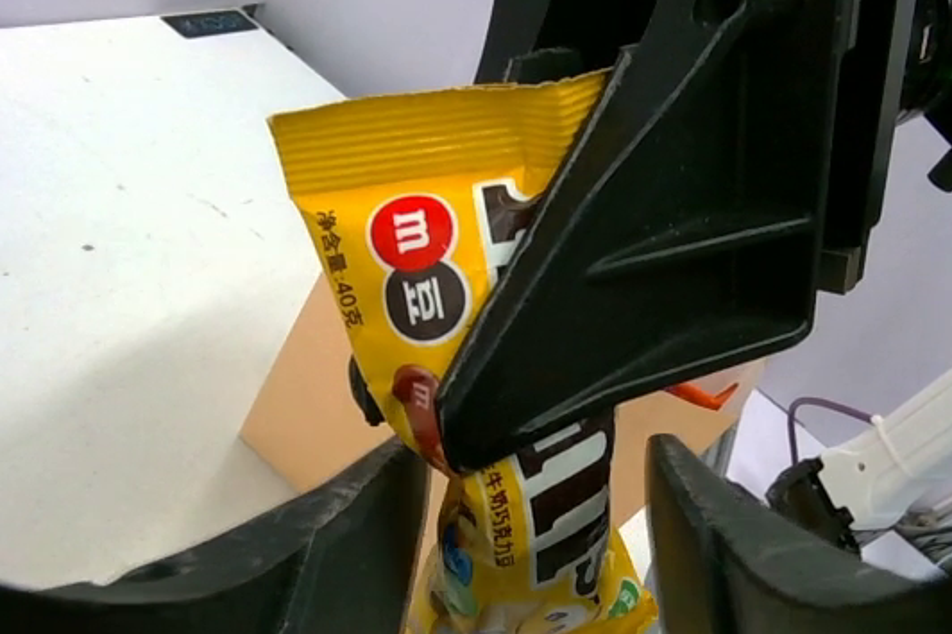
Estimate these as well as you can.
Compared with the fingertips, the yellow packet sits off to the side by 17 millimetres to the left.
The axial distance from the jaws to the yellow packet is 8 millimetres.
